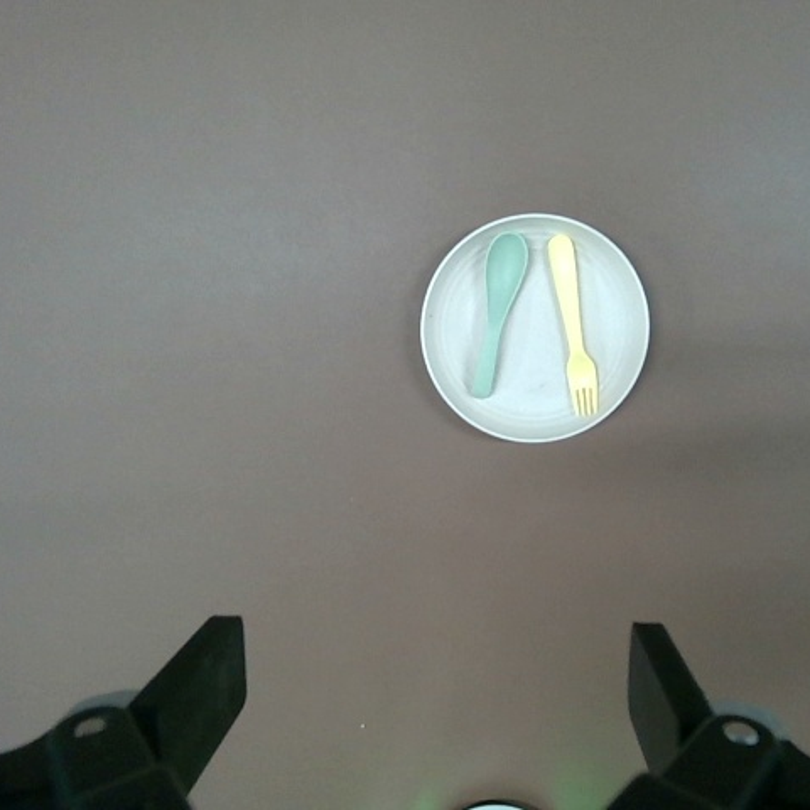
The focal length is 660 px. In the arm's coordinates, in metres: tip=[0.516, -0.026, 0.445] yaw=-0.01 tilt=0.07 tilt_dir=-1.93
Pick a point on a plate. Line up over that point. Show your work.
Plate: pixel (529, 405)
Going straight down, the gripper lands at: (479, 408)
Offset right in the image ~ 0.046 m
Offset up in the image ~ 0.000 m
Image right, in the arm's axes = (cos(yaw), sin(yaw)) = (cos(-0.01), sin(-0.01)) = (1.000, -0.010)
Image up, in the arm's axes = (-sin(yaw), cos(yaw)) = (0.010, 1.000)
Move = offset right * image right + offset up * image up = 0.046 * (1.000, -0.010) + 0.000 * (0.010, 1.000) = (0.046, 0.000) m
Goal = tip + move = (0.516, -0.026) + (0.046, 0.000) = (0.562, -0.026) m
Length of the move = sqrt(0.046**2 + 0.000**2) = 0.046 m
Already lined up (within 0.02 m)? 0.046 >= 0.02, so no
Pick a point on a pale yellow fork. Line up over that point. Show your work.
Pale yellow fork: pixel (581, 370)
Going straight down, the gripper lands at: (479, 408)
Offset right in the image ~ 0.093 m
Offset up in the image ~ 0.034 m
Image right, in the arm's axes = (cos(yaw), sin(yaw)) = (cos(-0.01), sin(-0.01)) = (1.000, -0.010)
Image up, in the arm's axes = (-sin(yaw), cos(yaw)) = (0.010, 1.000)
Move = offset right * image right + offset up * image up = 0.093 * (1.000, -0.010) + 0.034 * (0.010, 1.000) = (0.093, 0.033) m
Goal = tip + move = (0.516, -0.026) + (0.093, 0.033) = (0.609, 0.007) m
Length of the move = sqrt(0.093**2 + 0.033**2) = 0.099 m
Already lined up (within 0.02 m)? 0.099 >= 0.02, so no
